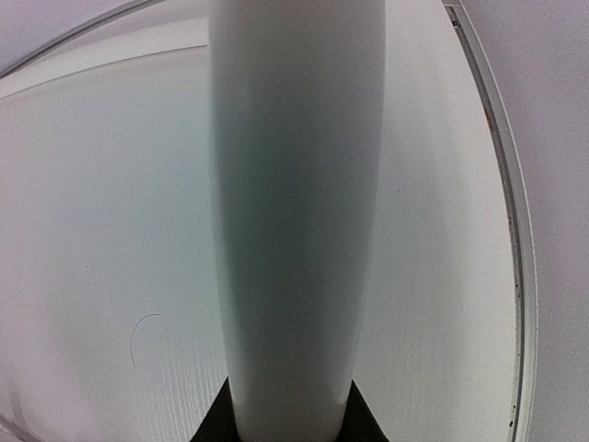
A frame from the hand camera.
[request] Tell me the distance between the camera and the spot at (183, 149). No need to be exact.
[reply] 22 cm
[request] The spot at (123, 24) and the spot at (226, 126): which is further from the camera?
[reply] the spot at (123, 24)
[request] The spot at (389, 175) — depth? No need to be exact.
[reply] 19 cm
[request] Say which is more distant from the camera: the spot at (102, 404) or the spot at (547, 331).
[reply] the spot at (102, 404)
